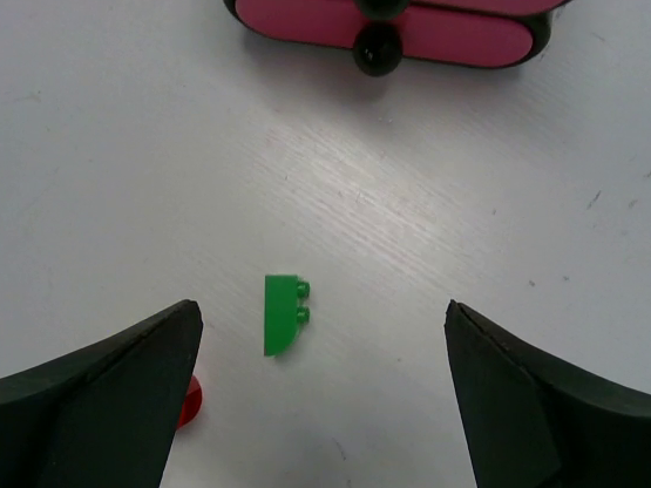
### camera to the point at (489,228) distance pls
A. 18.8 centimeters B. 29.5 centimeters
B

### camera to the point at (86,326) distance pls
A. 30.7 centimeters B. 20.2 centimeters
A

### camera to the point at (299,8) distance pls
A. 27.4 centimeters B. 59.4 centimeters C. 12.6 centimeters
A

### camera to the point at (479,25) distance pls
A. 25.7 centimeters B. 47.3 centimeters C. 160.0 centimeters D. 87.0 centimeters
A

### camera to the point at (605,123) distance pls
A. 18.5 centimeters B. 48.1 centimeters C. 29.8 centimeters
C

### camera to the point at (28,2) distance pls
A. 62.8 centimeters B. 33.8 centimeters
B

